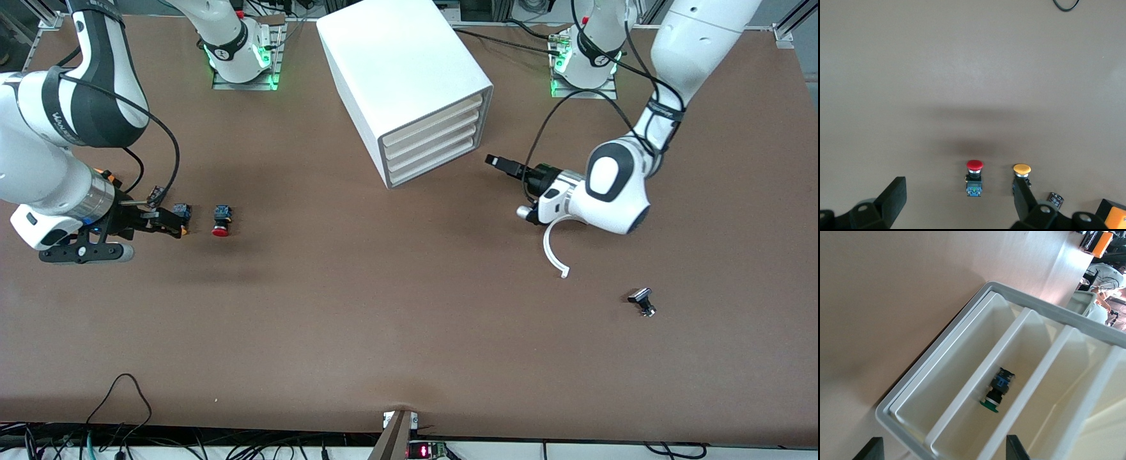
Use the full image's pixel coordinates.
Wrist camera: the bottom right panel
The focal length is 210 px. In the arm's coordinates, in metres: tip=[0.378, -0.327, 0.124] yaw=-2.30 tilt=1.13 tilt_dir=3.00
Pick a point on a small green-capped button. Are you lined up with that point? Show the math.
Small green-capped button: pixel (998, 390)
Going straight down, the gripper lands at: (854, 360)
Error right in the image ≈ 0.146 m
Error up in the image ≈ -0.150 m
Image right, in the arm's axes = (cos(yaw), sin(yaw)) = (cos(-2.30), sin(-2.30)) = (-0.666, -0.746)
Image up, in the arm's axes = (-sin(yaw), cos(yaw)) = (0.746, -0.666)
Move = error right × image right + error up × image up = 0.146 × (-0.666, -0.746) + (-0.150) × (0.746, -0.666) = (-0.209, -0.009) m
Target = tip + move = (0.378, -0.327) + (-0.209, -0.009) = (0.169, -0.336) m
Length of the move = √((-0.209)² + (-0.009)²) = 0.209 m
Lined up (within 0.02 m)? 0.209 ≥ 0.02, so no
